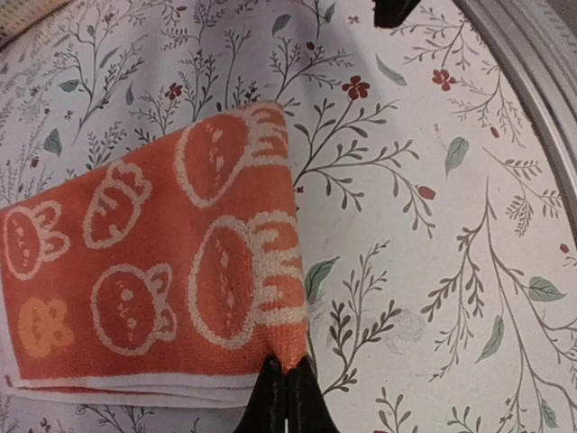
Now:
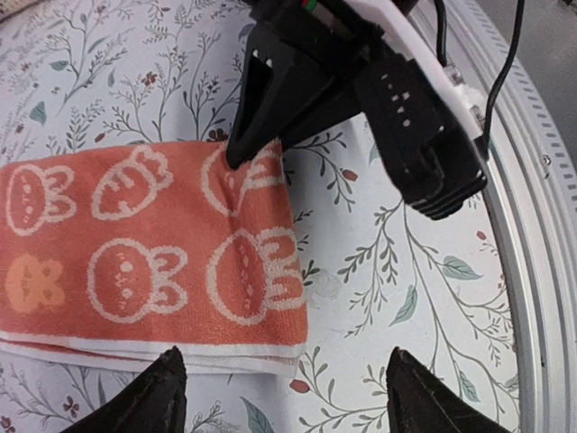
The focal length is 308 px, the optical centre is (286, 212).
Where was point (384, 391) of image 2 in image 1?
[469, 431]
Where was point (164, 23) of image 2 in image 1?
[182, 24]
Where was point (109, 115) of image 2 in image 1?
[132, 140]
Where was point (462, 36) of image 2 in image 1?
[515, 13]
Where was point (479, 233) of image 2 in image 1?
[562, 246]
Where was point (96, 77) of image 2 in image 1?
[112, 95]
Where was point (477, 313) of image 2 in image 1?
[560, 336]
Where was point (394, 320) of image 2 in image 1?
[480, 356]
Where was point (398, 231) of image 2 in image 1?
[483, 255]
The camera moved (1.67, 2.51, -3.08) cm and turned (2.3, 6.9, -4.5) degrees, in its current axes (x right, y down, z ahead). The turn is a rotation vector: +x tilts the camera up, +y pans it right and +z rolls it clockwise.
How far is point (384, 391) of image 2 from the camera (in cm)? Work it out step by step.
In image 1: (469, 431)
Lens distortion: too large to triangulate
Estimated depth ≈ 15.3 cm
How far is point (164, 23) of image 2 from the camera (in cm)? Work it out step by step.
In image 1: (182, 24)
Lens distortion: too large to triangulate
Estimated depth ≈ 24.1 cm
